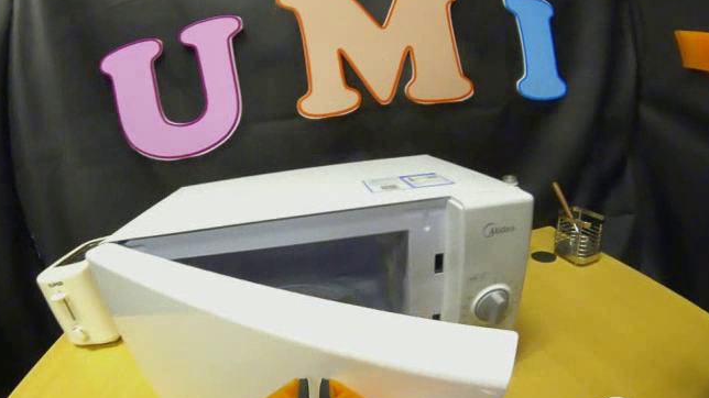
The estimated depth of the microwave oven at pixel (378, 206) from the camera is 29 cm.
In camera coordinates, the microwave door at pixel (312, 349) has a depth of 13 cm.
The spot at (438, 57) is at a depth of 60 cm.
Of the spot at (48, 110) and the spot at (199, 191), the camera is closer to the spot at (199, 191).
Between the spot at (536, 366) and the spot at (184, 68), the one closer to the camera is the spot at (536, 366).
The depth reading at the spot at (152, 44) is 54 cm.
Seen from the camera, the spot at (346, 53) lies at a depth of 58 cm.
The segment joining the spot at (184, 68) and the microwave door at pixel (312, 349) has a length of 63 cm.
